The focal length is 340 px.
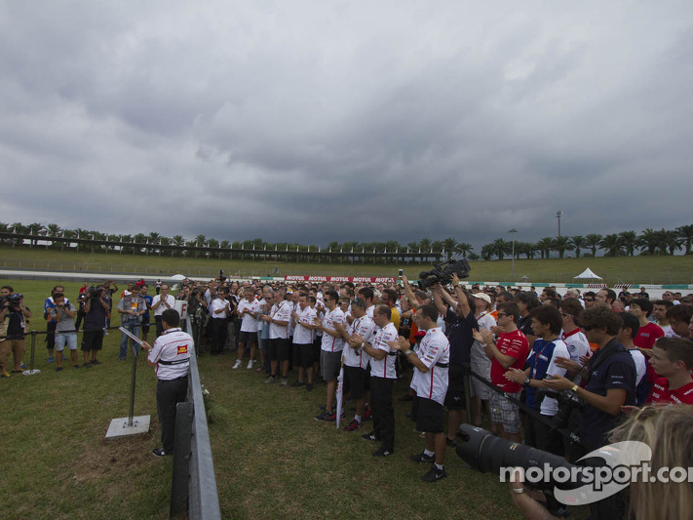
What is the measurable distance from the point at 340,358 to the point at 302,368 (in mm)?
1834

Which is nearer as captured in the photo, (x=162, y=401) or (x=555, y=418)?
(x=555, y=418)

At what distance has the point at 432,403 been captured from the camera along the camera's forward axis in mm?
4178

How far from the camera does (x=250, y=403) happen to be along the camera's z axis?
6.38 m

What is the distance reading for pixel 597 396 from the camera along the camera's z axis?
9.39 feet

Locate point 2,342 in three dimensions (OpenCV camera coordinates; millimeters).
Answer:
(-7570, 1831, 7294)

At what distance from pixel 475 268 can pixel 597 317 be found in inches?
2648

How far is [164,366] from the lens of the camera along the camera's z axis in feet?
14.2

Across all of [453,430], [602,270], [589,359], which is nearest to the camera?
[589,359]

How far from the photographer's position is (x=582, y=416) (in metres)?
3.22

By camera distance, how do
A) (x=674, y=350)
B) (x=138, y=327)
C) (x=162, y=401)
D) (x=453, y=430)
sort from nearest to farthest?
(x=674, y=350) < (x=162, y=401) < (x=453, y=430) < (x=138, y=327)

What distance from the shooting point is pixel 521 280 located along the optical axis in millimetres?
44685

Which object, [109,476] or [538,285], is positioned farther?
[538,285]

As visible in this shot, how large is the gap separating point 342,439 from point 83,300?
858 cm

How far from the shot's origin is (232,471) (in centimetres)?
422

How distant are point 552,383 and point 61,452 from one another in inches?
239

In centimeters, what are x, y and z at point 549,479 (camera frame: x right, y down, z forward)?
(85, 93, 146)

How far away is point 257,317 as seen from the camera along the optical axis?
331 inches

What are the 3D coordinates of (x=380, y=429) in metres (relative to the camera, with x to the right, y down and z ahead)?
(0.47, 2.40, 4.82)

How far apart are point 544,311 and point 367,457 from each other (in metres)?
2.98

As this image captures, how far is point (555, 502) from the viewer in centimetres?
263

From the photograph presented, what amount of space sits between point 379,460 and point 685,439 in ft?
13.9
